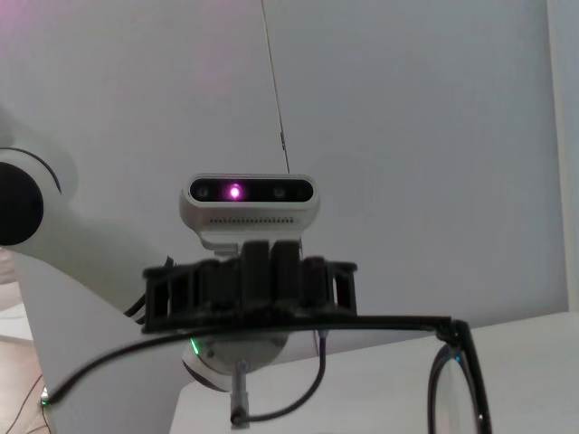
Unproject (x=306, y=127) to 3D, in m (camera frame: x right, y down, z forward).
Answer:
(0.015, -0.128, 0.774)

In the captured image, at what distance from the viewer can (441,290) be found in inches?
33.55

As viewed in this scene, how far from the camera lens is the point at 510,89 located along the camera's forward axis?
0.803 meters

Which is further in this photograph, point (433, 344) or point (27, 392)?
point (27, 392)

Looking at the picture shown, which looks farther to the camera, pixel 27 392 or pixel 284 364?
pixel 27 392

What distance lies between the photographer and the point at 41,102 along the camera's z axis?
71.9cm

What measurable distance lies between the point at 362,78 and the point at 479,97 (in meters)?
0.176

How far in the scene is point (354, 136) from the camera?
78.6 cm

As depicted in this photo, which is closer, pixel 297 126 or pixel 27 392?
pixel 297 126

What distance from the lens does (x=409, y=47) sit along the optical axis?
771 mm

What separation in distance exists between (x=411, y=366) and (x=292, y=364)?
0.173 metres

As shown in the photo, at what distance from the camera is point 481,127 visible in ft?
2.651

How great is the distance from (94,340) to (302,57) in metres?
0.495

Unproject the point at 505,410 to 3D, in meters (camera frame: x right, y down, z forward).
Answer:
(0.244, 0.225, 0.645)

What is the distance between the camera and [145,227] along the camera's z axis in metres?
0.771

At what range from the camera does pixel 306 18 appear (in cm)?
74.3

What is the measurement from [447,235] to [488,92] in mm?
217
